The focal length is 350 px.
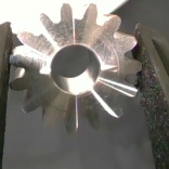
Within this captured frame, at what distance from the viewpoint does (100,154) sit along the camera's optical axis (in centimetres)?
22.4

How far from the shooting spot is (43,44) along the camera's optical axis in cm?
10.6

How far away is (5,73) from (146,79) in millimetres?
43

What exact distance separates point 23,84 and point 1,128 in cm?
2.0

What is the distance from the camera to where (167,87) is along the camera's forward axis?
9.8 cm

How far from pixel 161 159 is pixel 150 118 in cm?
1.4

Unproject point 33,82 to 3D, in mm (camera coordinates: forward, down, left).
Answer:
(108, -1, 16)

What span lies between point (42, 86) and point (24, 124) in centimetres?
11.3

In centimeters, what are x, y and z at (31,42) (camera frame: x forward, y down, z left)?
(10.5, -1.3, 1.6)

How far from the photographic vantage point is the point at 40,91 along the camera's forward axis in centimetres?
10.8

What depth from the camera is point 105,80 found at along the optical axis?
11.0 cm

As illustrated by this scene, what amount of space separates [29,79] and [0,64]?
0.013 m

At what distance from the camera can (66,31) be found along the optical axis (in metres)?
0.107

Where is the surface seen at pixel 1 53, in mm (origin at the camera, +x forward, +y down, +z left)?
(101, -9, 24)

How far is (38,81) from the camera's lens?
0.107 meters

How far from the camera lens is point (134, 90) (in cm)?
11.5

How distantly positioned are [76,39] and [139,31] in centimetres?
2.2

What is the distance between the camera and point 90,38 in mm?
108
